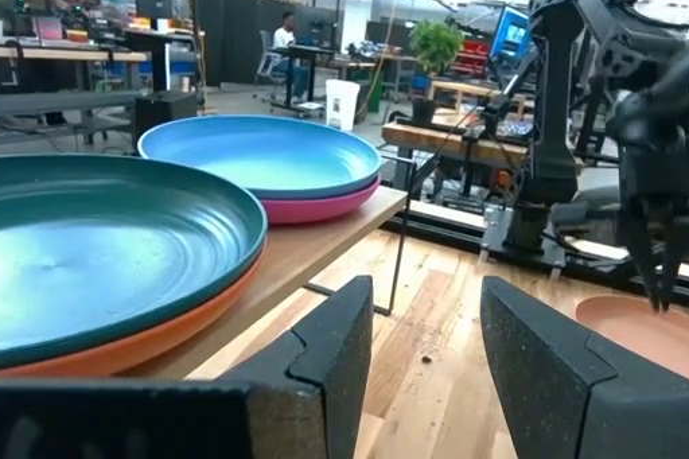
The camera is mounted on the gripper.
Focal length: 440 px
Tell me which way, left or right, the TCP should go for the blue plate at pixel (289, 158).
left
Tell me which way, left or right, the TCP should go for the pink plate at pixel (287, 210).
left
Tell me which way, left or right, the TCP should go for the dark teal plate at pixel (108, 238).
left
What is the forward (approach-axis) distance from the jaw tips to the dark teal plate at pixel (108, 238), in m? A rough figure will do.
0.13 m
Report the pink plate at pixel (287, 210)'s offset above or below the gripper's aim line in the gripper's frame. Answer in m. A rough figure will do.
0.04 m down
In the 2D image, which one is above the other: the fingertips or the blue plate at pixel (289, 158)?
the blue plate at pixel (289, 158)
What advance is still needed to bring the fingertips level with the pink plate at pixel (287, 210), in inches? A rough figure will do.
8 in
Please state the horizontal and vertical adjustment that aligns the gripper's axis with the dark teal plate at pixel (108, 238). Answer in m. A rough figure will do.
0.17 m to the left, 0.04 m down
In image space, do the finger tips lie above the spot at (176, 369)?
yes
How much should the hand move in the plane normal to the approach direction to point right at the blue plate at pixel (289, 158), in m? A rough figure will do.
0.11 m to the left, 0.03 m down
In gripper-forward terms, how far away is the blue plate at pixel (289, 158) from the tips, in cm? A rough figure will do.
33 cm
